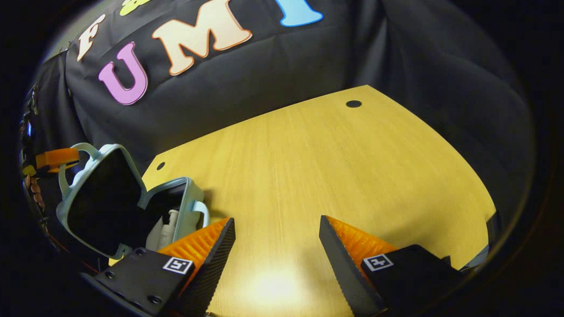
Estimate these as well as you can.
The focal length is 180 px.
[request] Distance of pixel (401, 53) from the lens?
[reply] 50.4 cm
[request] How big is the depth gap between pixel (272, 155) and pixel (401, 238)?
[reply] 27.5 cm
[request] depth from camera for pixel (136, 155)
[reply] 75.8 cm
[request] What's the depth of pixel (186, 134) in this frame?
[reply] 72.7 cm
[request] Tell me the distance from the viewpoint to pixel (378, 110).
[reply] 46.6 cm
